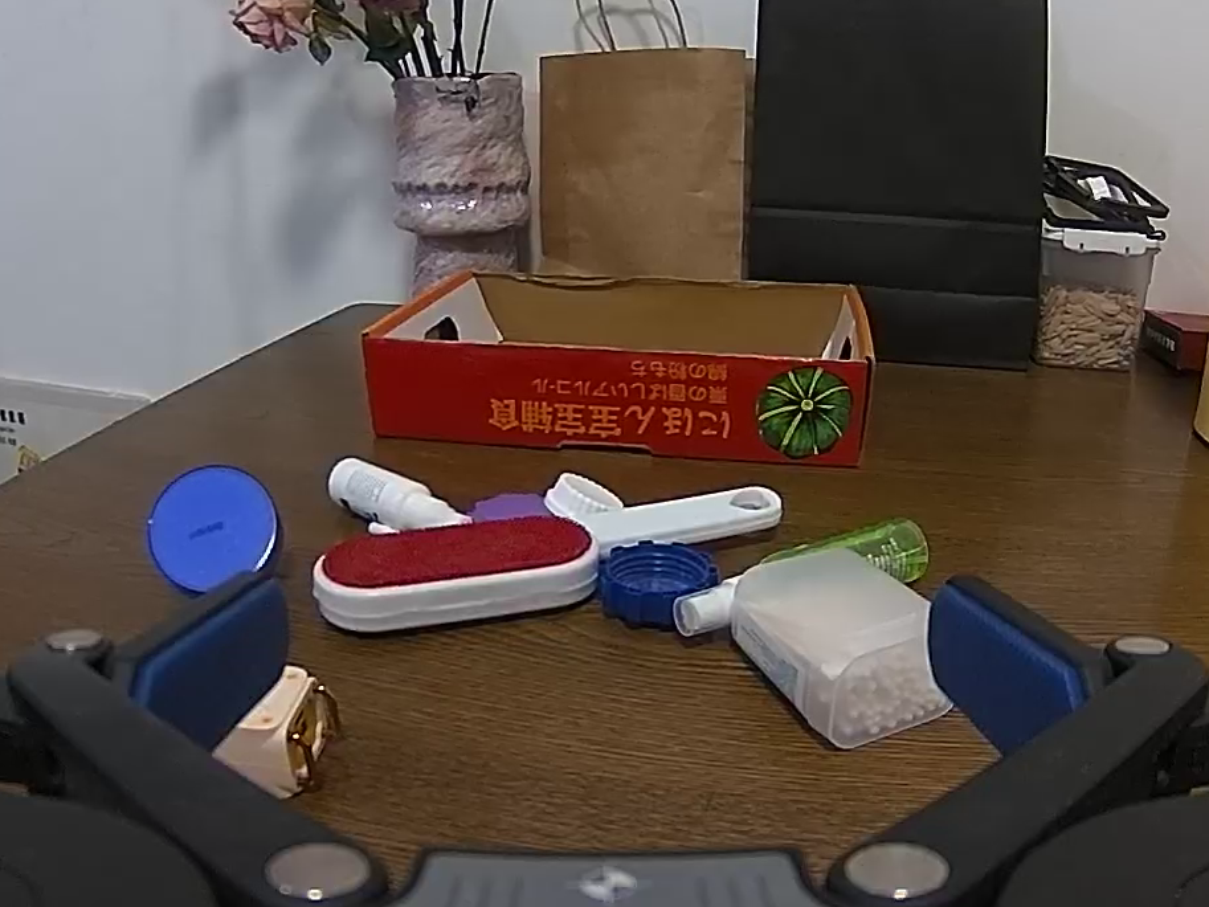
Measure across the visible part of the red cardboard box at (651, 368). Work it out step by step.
True size ≈ 32.3 cm
Edge pixels: (364, 359), (870, 376)
Apparent size = √((870 − 364)² + (376 − 359)²) = 506 px
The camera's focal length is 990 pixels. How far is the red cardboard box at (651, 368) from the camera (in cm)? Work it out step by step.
Distance from the camera = focal length × true size ÷ apparent size = 990 × 32.3 ÷ 506 = 63.2 cm
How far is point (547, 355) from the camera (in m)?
0.609
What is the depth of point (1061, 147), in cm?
85.4
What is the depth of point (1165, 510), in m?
0.520
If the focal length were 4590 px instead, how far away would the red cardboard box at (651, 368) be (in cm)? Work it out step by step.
Distance from the camera = focal length × true size ÷ apparent size = 4590 × 32.3 ÷ 506 = 293.0 cm
